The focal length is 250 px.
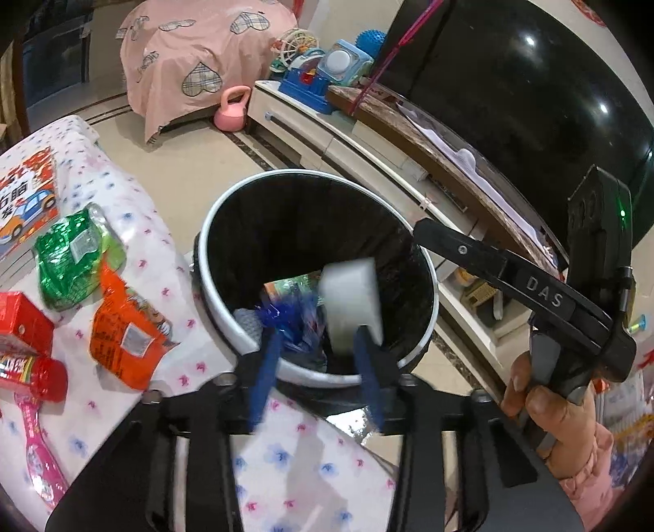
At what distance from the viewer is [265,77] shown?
102.4cm

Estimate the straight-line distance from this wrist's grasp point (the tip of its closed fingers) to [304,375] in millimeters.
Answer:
26

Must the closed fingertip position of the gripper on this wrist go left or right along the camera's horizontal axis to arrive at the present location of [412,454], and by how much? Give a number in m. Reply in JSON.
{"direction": "right", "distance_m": 0.024}

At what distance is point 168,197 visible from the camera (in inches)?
32.08

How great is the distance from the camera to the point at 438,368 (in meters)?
0.75

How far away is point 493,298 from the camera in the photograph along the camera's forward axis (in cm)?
79.7

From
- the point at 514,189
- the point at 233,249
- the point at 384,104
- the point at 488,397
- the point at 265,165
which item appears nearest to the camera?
the point at 488,397

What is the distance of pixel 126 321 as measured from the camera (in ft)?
0.31

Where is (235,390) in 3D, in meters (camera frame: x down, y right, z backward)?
(0.041, -0.027, -0.075)

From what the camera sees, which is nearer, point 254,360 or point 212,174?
point 254,360

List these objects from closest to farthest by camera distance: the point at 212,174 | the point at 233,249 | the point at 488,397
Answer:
the point at 488,397 → the point at 233,249 → the point at 212,174

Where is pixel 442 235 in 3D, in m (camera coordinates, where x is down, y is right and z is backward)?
(-0.021, 0.079, -0.141)

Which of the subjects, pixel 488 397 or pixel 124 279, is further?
pixel 124 279

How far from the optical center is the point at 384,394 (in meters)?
0.07

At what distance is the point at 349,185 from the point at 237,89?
1.20m

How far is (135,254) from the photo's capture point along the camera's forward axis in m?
0.17

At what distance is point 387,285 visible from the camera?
0.26 metres

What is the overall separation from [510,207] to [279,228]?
77.4 centimetres

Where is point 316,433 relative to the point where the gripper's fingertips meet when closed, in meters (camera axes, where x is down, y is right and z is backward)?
(0.073, 0.001, -0.010)

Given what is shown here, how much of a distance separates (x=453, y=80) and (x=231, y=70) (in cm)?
100.1

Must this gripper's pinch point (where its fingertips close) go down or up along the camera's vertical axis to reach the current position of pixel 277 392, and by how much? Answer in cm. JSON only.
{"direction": "down", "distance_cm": 4.6}

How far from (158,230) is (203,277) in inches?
3.77

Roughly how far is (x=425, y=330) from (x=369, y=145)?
802 mm

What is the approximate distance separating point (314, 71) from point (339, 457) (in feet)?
3.95

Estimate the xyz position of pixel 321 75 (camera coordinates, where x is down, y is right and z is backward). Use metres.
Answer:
(-0.813, 0.030, -0.839)

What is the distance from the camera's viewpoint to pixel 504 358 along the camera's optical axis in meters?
0.72

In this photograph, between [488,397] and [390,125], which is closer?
[488,397]
